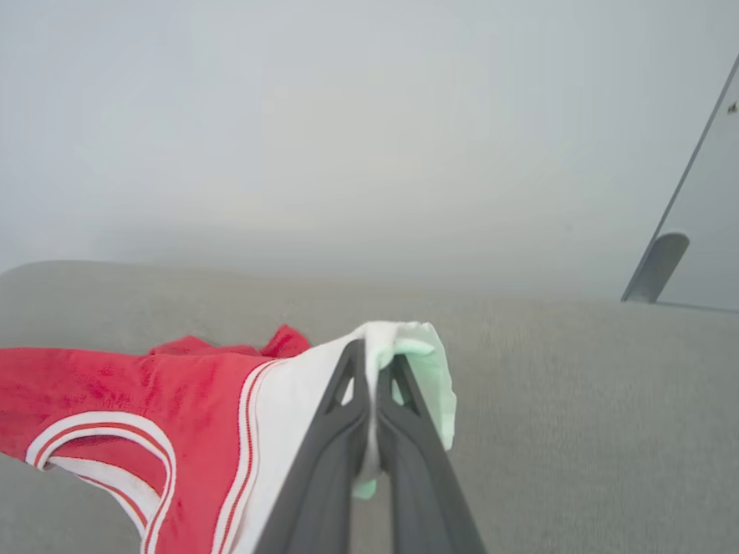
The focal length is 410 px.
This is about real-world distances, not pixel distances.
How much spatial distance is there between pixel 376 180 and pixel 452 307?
0.203 metres

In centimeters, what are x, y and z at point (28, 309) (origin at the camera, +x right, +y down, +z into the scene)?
(-44.7, 4.3, 53.0)

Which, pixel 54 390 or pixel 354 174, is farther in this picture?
pixel 354 174

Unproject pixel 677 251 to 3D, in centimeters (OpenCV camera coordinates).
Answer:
(43.1, -3.6, 57.6)

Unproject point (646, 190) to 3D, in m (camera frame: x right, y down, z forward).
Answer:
(0.315, -0.099, 0.469)

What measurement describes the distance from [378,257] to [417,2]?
349 mm

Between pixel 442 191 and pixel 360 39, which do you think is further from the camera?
pixel 442 191

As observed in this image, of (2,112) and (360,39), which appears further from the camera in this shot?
(2,112)

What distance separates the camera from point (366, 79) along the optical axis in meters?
0.436

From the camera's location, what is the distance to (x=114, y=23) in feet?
1.430

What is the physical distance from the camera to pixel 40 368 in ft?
0.847

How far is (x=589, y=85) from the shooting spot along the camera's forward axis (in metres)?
0.396

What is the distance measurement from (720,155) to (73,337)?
773mm

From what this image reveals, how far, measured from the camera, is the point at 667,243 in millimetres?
569

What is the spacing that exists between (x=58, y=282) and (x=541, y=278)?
68.1cm

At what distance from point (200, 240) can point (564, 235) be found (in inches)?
21.87

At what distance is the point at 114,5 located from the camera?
1.376 ft

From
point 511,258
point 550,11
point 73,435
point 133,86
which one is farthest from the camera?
point 511,258

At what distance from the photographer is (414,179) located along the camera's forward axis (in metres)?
0.520

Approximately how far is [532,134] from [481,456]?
330mm

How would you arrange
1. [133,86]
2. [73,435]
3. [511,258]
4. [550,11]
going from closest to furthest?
1. [73,435]
2. [550,11]
3. [133,86]
4. [511,258]

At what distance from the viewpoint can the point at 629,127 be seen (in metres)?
0.419

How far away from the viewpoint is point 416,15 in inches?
14.94
